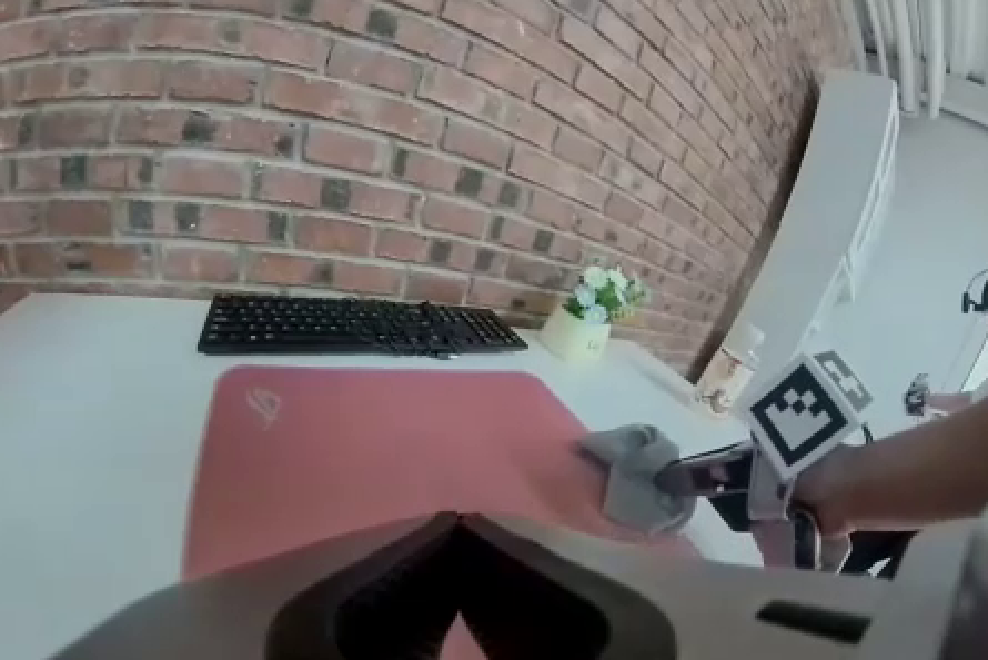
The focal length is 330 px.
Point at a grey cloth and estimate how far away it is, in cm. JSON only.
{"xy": [636, 452], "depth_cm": 30.1}
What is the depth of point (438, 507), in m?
0.240
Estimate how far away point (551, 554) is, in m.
0.077
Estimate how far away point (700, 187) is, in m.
0.686
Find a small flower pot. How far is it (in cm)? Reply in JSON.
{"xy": [578, 343], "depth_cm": 55.3}
